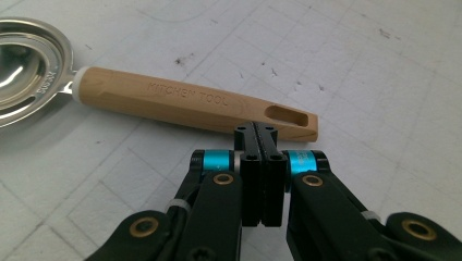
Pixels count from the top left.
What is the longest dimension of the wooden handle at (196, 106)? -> It's 12.1 cm long.
